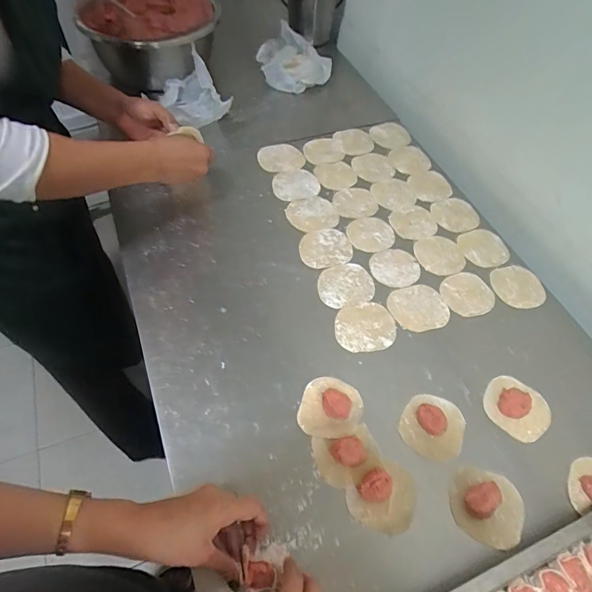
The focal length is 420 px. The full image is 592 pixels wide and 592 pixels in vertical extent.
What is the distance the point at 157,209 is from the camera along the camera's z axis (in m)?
0.708

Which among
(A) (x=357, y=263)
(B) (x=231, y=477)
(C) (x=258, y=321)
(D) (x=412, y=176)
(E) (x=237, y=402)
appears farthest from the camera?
(D) (x=412, y=176)

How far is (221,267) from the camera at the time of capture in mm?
641

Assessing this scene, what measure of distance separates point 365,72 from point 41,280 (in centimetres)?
98.7

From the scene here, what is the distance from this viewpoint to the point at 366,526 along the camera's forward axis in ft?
1.487

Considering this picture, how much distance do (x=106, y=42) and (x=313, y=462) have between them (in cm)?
85.2

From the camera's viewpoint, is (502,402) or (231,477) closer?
(231,477)

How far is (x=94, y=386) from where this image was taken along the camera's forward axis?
0.961 m

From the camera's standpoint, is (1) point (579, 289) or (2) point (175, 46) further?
(2) point (175, 46)

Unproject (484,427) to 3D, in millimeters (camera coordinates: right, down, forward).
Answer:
(237, 165, 524)

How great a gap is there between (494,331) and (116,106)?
0.696 m

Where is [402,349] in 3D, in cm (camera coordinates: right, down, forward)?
(14.8, 7.5, 57.9)

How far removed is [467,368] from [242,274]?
0.347 meters

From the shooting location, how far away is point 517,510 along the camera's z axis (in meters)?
0.462

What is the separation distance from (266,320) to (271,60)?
0.559 meters

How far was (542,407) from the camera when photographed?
1.774 feet

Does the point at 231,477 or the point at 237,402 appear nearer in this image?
the point at 231,477

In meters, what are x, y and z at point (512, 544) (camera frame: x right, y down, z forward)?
(0.231, 0.266, 0.447)

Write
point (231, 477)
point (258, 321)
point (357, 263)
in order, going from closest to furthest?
1. point (231, 477)
2. point (258, 321)
3. point (357, 263)

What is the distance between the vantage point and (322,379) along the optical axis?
1.755 feet

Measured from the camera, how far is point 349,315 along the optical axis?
1.974 feet

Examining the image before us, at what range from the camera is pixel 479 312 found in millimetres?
615

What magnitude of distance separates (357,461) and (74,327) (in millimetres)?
625
